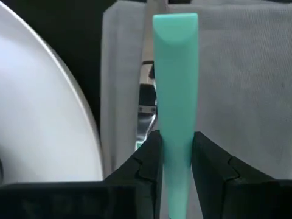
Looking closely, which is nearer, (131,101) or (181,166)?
(181,166)

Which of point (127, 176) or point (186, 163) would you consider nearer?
point (127, 176)

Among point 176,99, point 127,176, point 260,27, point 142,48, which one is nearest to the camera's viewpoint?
point 127,176

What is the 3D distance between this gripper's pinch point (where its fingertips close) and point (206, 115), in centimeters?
3.2

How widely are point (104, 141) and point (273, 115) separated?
118 mm

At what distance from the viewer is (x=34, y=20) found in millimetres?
149

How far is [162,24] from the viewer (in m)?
0.076

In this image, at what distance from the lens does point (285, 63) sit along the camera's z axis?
4.31 inches

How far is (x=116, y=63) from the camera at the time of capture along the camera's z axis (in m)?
0.139

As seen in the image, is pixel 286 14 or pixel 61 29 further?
pixel 61 29

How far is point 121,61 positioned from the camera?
138mm

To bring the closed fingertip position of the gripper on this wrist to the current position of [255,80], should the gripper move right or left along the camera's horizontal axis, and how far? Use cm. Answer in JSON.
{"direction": "right", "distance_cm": 4.7}

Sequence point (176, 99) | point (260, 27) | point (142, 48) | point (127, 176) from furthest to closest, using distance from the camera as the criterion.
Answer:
point (142, 48) → point (260, 27) → point (176, 99) → point (127, 176)

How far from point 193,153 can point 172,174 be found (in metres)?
0.016

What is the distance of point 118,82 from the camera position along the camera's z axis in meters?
0.142

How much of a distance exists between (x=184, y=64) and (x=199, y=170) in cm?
4.5

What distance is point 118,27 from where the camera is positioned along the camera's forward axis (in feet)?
0.437

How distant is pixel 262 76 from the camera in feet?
0.374

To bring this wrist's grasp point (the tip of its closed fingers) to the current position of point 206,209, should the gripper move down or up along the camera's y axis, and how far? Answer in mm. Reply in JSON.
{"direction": "down", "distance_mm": 22}

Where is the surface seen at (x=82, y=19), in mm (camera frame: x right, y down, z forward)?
(-43, -62, 139)

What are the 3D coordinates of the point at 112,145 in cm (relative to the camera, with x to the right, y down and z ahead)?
(-2.5, 2.7, 15.4)

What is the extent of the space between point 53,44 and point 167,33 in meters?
0.106

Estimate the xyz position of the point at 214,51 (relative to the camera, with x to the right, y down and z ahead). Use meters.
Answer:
(0.042, -0.036, 0.119)

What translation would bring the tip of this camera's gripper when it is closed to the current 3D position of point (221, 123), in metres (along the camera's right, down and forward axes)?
(0.030, -0.009, 0.019)

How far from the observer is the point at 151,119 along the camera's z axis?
0.463 ft

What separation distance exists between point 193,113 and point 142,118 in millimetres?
58

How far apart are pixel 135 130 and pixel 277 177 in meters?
0.101
